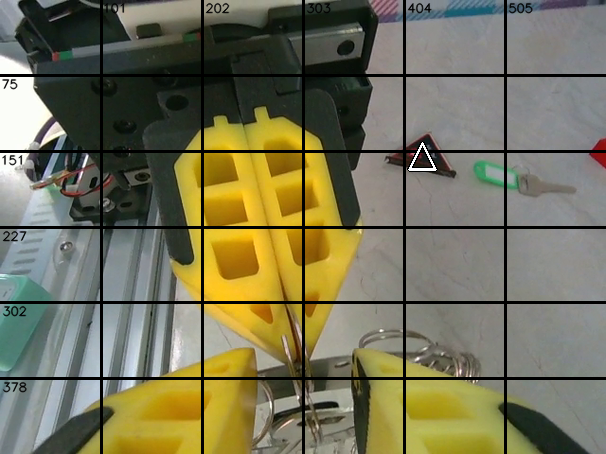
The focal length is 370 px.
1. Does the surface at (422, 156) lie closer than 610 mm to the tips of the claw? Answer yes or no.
Yes.
